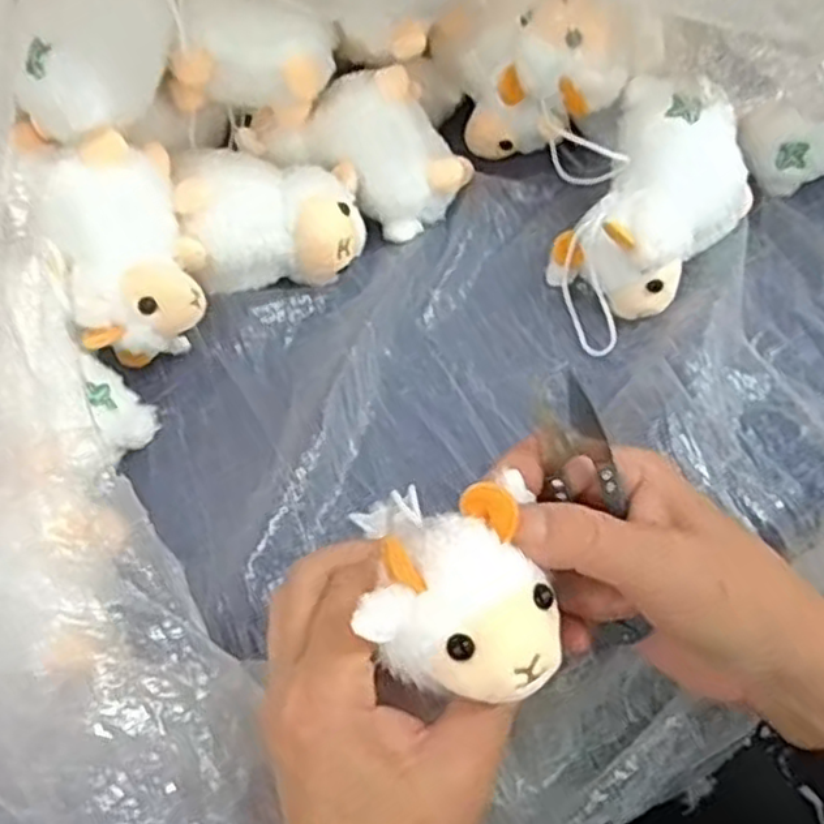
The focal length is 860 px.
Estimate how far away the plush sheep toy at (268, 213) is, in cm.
44.0
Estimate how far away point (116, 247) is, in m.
0.38
